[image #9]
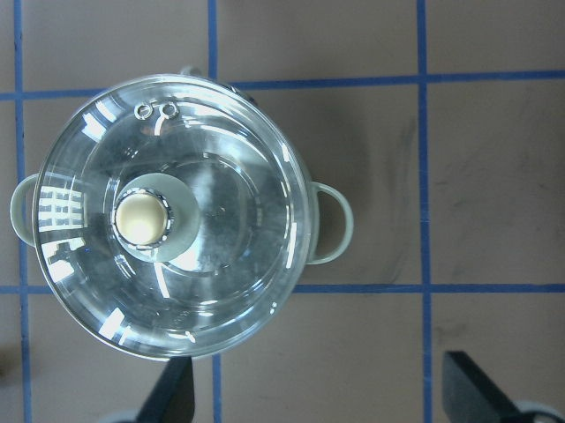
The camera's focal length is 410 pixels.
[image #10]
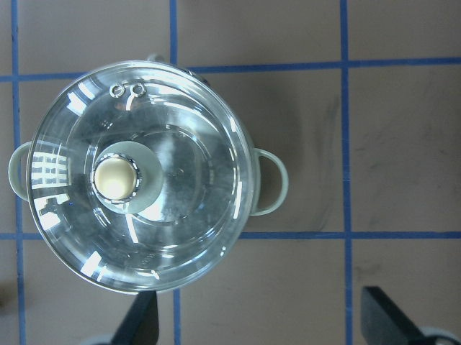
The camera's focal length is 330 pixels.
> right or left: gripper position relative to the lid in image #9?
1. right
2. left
1. right
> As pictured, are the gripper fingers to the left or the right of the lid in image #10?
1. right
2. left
1. right
